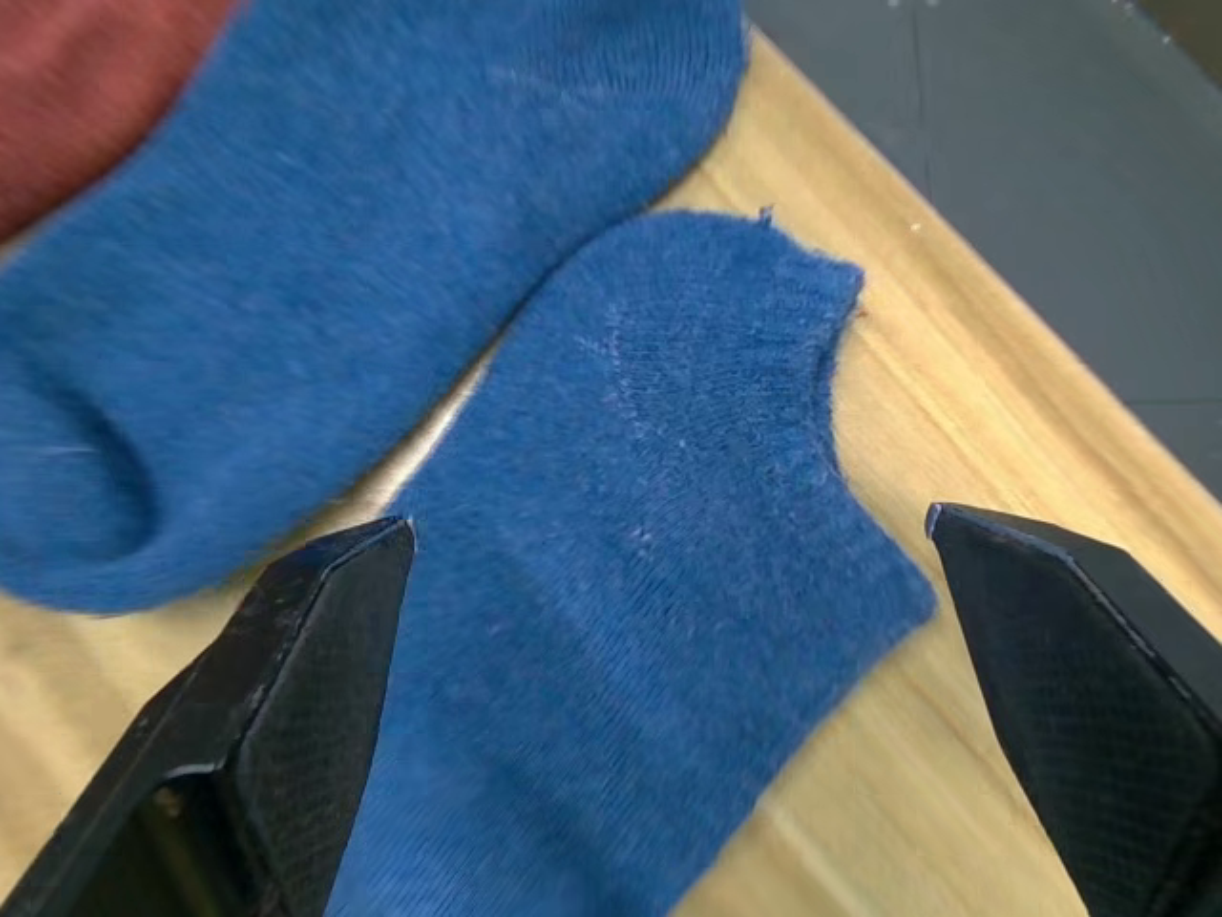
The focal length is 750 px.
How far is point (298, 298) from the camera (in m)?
0.13
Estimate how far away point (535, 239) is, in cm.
13.5
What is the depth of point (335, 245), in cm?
13.2
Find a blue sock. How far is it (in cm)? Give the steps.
Location: (256, 306)
Opposite edges: (185, 98), (452, 382)
Apparent size = sqrt((452 - 185)^2 + (382 - 98)^2) = 390 px
Actual size: about 7.2 cm
Distance = focal length * actual size / apparent size = 750 * 7.2 / 390 = 13.8 cm
